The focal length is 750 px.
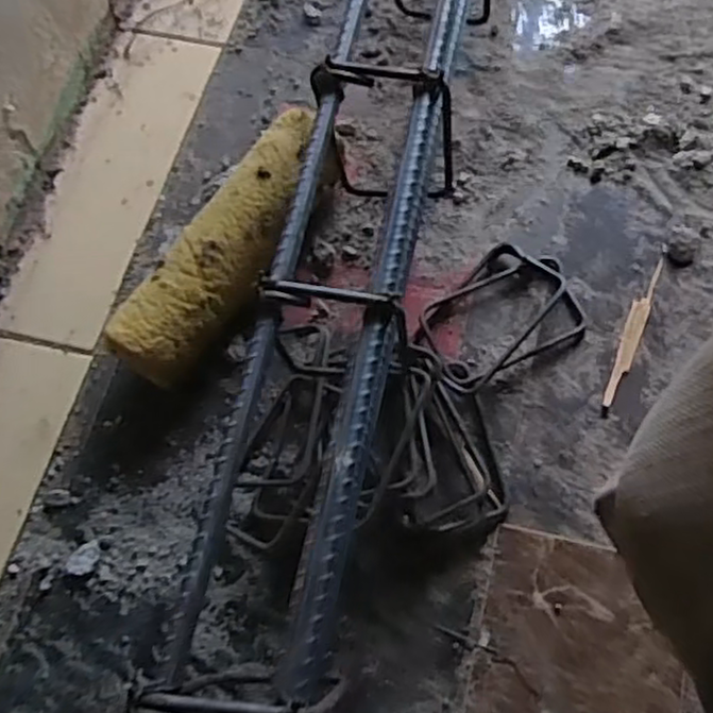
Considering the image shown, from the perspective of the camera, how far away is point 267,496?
1.732 feet

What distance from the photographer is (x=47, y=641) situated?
52.2 cm

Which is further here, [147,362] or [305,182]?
[147,362]

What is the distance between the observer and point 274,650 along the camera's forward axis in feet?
1.636

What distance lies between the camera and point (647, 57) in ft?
2.077

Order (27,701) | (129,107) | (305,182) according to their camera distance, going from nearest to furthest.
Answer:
(305,182), (27,701), (129,107)

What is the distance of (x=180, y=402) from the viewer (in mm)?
568

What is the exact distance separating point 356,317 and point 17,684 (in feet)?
1.110

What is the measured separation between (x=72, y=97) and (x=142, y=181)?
107mm

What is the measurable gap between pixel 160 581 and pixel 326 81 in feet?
1.138

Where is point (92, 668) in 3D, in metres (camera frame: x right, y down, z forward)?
(-0.173, 0.207, 0.512)

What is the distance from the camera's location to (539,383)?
1.772ft

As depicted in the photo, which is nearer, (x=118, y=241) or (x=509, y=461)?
(x=509, y=461)

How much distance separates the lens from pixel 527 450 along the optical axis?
1.716 feet

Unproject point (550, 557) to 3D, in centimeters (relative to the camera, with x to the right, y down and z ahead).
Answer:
(13.3, 13.7, 49.4)

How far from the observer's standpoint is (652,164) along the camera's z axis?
58.8 centimetres

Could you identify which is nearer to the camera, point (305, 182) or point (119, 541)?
point (305, 182)

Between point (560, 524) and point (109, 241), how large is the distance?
41.6 centimetres

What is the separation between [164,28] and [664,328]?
521mm

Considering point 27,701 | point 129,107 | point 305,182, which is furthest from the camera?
point 129,107

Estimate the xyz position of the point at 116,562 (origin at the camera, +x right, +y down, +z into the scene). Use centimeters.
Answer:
(-16.3, 14.2, 53.1)

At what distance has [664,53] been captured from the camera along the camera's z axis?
633 mm

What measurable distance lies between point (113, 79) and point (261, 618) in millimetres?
485
